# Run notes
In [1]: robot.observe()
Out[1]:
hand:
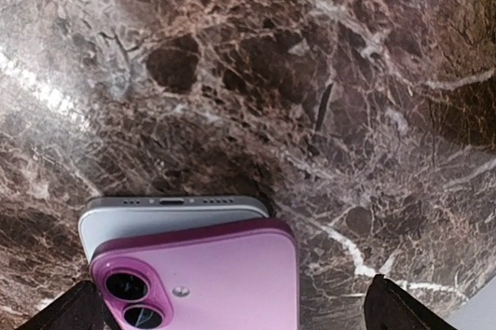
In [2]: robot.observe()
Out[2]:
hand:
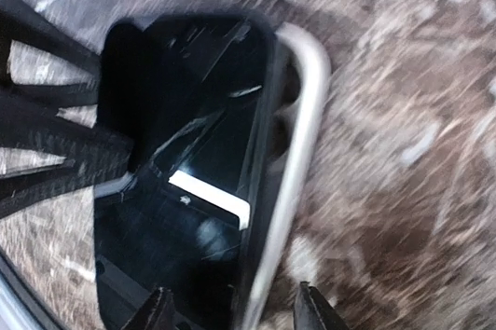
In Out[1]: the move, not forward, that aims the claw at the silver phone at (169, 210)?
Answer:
left: 0.9in; up: 0.9in
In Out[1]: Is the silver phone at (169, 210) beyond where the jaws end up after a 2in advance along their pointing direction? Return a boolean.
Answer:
false
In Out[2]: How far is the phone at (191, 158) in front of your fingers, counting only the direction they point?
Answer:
approx. 0.9in
